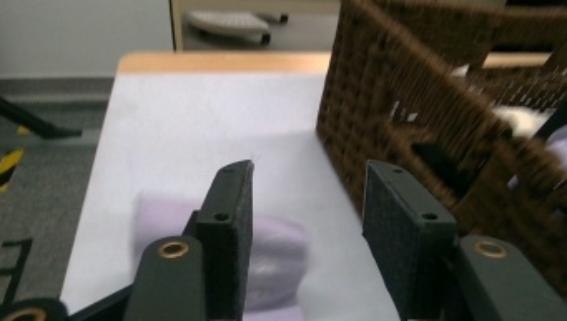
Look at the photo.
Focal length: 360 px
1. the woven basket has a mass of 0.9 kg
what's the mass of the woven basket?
0.9 kg
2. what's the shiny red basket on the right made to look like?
the basket isn't shiny red, it's brown and woven like wicker.
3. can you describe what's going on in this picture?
a black two-fingered gripper is held over a white table with a wood-coloured edge, where a soft lavender item is lying. a brown woven basket with some things in it stands on the right. behind the table there's a grey floor and a pale wall.
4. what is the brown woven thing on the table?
it's a wicker-style basket.
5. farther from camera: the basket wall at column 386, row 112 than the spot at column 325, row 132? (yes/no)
no
